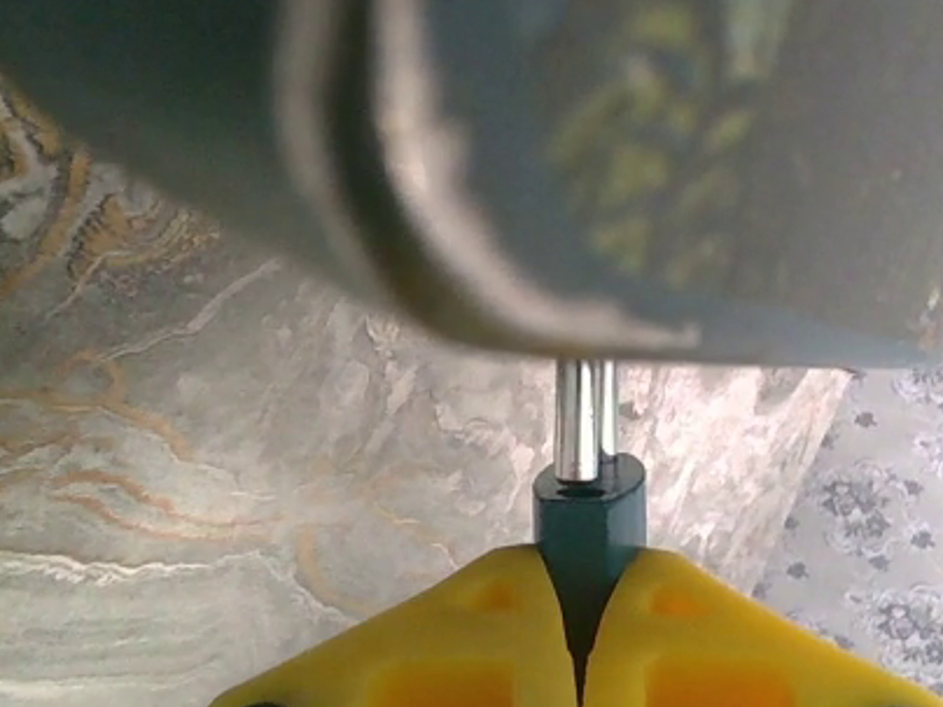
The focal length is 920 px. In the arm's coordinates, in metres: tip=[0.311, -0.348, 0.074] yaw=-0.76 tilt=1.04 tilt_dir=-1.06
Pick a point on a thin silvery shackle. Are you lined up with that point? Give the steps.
Thin silvery shackle: pixel (580, 414)
Going straight down, the gripper lands at: (198, 390)
Gap right in the picture ~ 0.010 m
Gap up in the picture ~ 0.017 m (measured parallel to the ground, though from here the point appears below the landing spot)
Picture right, in the arm's axes = (cos(yaw), sin(yaw)) = (cos(-0.76), sin(-0.76)) = (0.725, -0.689)
Picture up, in the arm's axes = (-sin(yaw), cos(yaw)) = (0.689, 0.725)
Move = gap right * picture right + gap up * picture up = 0.010 * (0.725, -0.689) + 0.017 * (0.689, 0.725) = (0.019, 0.005) m
Goal = tip + move = (0.311, -0.348) + (0.019, 0.005) = (0.330, -0.343) m
Distance to move = sqrt(0.019**2 + 0.005**2) = 0.01965 m
Lined up (within 0.02 m)? 0.01965 < 0.02, so yes
